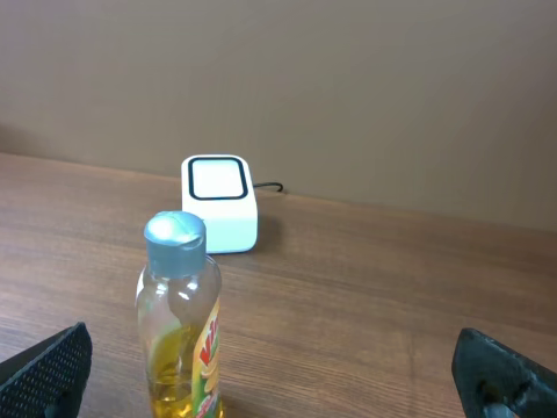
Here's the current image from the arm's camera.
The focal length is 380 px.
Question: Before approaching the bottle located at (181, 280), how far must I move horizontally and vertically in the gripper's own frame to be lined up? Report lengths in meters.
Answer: 0.047m to the left and 0.044m down.

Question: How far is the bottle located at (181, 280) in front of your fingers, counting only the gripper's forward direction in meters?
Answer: 0.089m.

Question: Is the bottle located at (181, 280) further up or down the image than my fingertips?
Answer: Up.

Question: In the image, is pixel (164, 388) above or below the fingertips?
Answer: Below.

